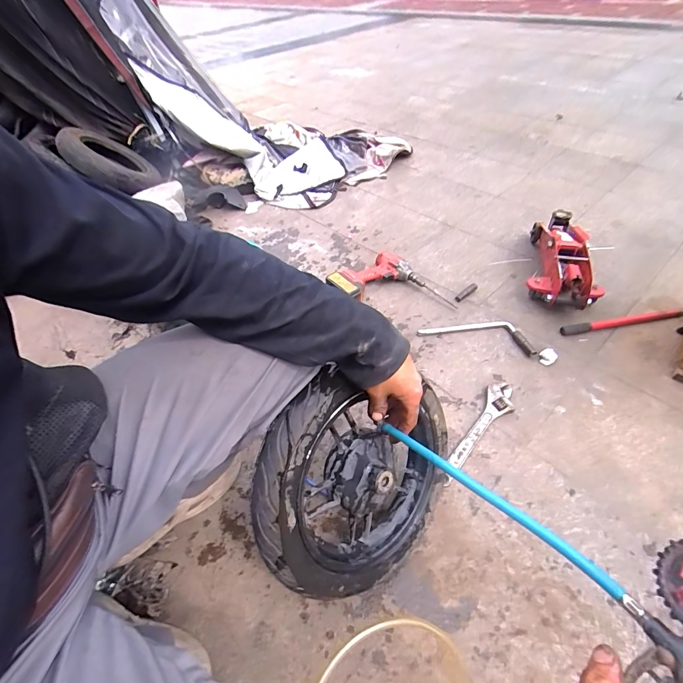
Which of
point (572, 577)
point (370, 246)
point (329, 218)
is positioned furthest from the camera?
point (329, 218)

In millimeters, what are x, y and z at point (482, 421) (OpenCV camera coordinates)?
(300, 171, 756)

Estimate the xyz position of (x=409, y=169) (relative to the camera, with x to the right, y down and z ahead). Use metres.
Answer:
(0.315, -0.795, 1.639)

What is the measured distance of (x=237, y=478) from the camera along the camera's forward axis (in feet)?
2.365

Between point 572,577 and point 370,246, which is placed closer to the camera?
point 572,577

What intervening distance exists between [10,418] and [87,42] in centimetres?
167.9

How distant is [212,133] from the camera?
4.829 feet

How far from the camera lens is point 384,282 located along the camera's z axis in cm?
108.3

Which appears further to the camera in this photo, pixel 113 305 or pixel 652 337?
pixel 652 337

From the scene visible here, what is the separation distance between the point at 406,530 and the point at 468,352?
1.568 feet

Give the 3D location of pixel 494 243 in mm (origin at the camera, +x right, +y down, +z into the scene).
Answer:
(521, -334, 1210)

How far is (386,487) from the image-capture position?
0.516 metres

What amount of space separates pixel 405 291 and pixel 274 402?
2.331ft

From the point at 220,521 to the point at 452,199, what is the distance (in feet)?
4.529

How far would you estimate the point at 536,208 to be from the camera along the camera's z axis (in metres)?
1.322

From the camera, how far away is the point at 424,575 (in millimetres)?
587

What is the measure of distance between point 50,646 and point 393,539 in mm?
429

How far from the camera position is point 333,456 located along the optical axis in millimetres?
518

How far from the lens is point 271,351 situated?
0.427m

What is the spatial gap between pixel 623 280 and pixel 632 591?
2.895 feet

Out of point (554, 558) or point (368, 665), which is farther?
point (554, 558)

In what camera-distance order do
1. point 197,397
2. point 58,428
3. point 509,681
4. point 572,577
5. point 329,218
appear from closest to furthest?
point 58,428 < point 197,397 < point 509,681 < point 572,577 < point 329,218

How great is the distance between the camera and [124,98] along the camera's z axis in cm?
136.1
